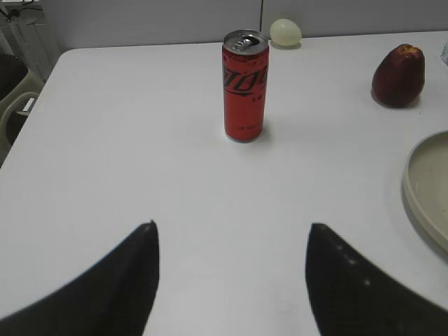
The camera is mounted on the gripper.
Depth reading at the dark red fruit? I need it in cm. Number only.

48.3

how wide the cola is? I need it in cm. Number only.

5.1

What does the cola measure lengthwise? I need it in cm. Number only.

14.5

